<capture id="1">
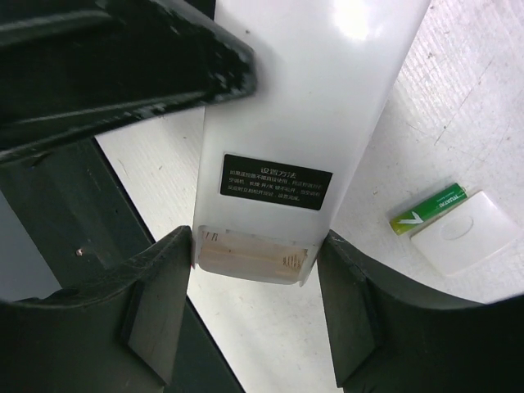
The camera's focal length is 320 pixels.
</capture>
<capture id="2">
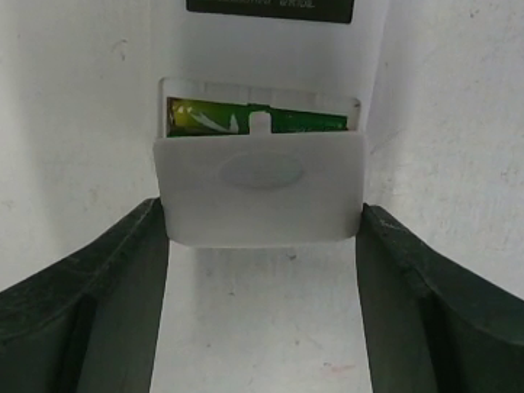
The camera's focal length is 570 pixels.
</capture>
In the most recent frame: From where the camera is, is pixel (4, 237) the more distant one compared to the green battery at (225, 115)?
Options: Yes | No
Yes
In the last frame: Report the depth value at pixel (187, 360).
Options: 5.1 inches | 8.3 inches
8.3 inches
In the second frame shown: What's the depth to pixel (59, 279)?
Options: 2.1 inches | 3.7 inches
3.7 inches
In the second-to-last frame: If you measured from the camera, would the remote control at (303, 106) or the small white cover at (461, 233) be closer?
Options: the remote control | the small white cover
the remote control
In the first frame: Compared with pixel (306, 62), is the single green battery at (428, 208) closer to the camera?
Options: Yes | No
No
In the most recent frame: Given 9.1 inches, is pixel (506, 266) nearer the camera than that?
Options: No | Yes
Yes
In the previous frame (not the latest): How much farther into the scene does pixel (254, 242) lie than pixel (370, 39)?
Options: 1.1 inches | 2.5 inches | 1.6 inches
1.6 inches
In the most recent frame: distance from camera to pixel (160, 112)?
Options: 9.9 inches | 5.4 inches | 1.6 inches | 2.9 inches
5.4 inches
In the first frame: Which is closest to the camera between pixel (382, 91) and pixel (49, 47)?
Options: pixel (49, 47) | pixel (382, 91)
pixel (49, 47)
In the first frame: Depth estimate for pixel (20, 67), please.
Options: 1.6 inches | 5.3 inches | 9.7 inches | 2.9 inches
2.9 inches
